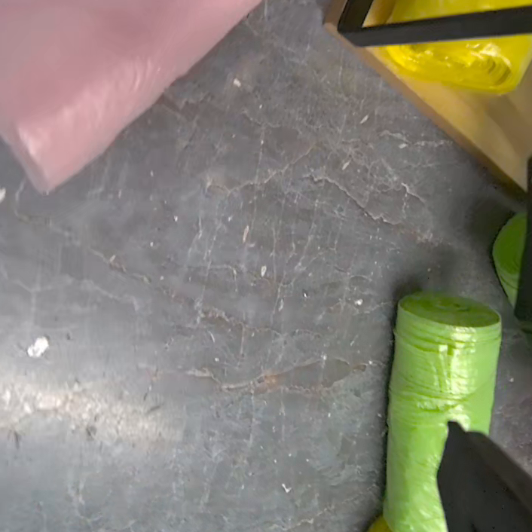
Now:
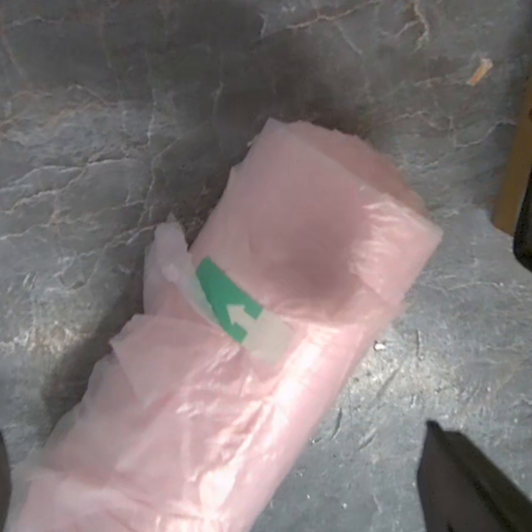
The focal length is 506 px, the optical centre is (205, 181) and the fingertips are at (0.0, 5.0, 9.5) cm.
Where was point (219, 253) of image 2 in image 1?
out of view
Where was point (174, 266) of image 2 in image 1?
out of view
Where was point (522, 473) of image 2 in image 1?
[299, 239]
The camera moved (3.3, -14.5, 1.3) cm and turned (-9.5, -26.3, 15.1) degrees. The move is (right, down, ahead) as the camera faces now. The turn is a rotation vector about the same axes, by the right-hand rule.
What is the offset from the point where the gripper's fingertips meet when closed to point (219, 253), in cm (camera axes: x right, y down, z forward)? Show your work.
Match in image 1: out of view, so can't triangulate
Depth by eye ≈ 12.2 cm
Right of the camera = (x - centre x) · depth / focal length = (219 - 205) · 12.2 / 506 = 0.3 cm
Down from the camera = (y - centre y) · depth / focal length = (253 - 181) · 12.2 / 506 = 1.7 cm
Offset = (right, down, depth) - fingertips = (0.3, 1.7, 12.2) - (0.0, 5.0, 9.5) = (0.3, -3.3, 2.7) cm
Would the fingertips close on that exact spot? no
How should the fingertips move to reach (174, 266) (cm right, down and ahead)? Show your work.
Match in image 1: out of view, so can't triangulate
Depth by eye ≈ 13.0 cm
Right of the camera = (x - centre x) · depth / focal length = (174 - 205) · 13.0 / 506 = -0.8 cm
Down from the camera = (y - centre y) · depth / focal length = (266 - 181) · 13.0 / 506 = 2.2 cm
Offset = (right, down, depth) - fingertips = (-0.8, 2.2, 13.0) - (0.0, 5.0, 9.5) = (-0.8, -2.8, 3.5) cm
Would the fingertips close on that exact spot? no
